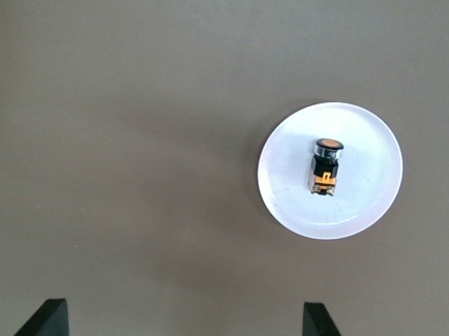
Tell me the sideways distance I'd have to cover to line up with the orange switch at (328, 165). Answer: 153 mm right.
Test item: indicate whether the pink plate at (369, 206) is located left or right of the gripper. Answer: Right.
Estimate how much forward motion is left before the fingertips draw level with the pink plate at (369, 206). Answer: 372 mm.
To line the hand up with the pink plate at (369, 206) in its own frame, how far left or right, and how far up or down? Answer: 223 mm right, then 38 mm down.
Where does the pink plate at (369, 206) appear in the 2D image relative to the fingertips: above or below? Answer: Above.
